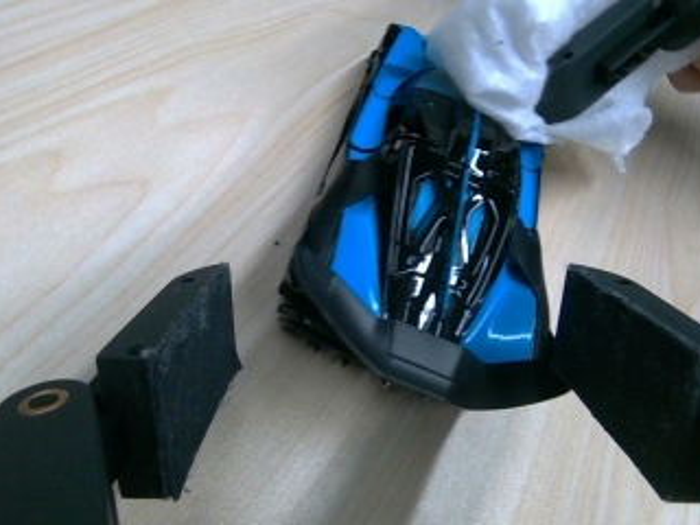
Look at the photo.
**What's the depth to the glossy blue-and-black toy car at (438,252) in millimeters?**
Roughly 112 millimetres

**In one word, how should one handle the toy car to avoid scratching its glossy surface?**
Gently

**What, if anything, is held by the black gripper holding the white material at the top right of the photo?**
It is holding a piece of soft, crumpled white material.

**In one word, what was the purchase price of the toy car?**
Unknown

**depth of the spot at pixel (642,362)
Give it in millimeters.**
Roughly 74 millimetres

